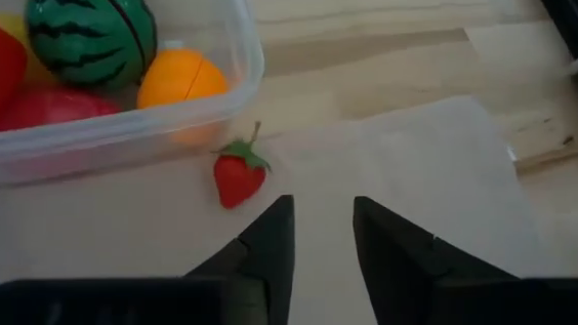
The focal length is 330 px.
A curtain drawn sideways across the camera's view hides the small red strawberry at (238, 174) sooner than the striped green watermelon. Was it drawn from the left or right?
Right.
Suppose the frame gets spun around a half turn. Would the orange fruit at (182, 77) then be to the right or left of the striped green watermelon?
Left.
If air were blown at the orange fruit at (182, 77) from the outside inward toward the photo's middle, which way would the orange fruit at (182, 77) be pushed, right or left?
Right.
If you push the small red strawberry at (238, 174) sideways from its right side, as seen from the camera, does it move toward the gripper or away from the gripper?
Away from the gripper.
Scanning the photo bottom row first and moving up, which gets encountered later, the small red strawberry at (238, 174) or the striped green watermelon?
The striped green watermelon.
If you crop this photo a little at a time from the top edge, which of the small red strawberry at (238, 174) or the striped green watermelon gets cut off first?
The striped green watermelon.
